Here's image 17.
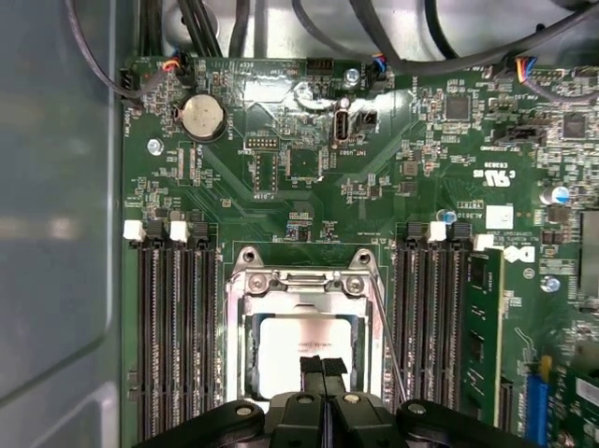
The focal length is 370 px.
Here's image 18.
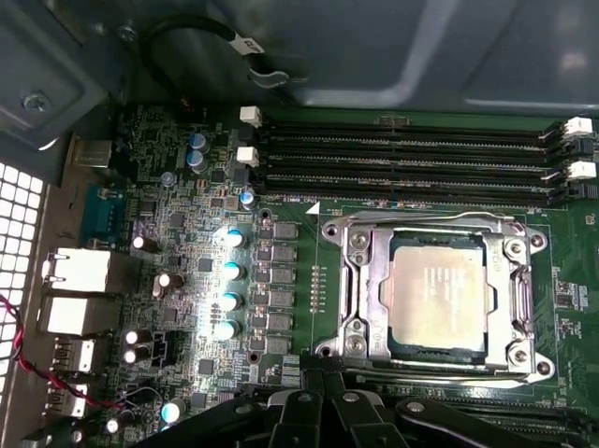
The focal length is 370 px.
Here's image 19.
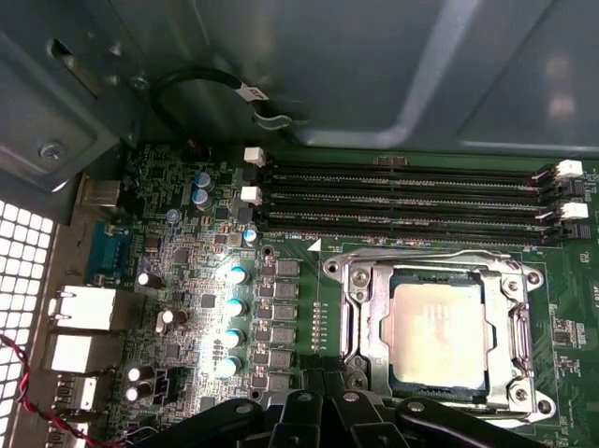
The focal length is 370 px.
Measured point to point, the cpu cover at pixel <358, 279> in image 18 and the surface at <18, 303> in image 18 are 13.4 centimetres apart.
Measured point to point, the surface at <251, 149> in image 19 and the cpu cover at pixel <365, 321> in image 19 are 9.6 centimetres apart.
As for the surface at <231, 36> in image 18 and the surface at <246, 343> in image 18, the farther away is the surface at <246, 343> in image 18.
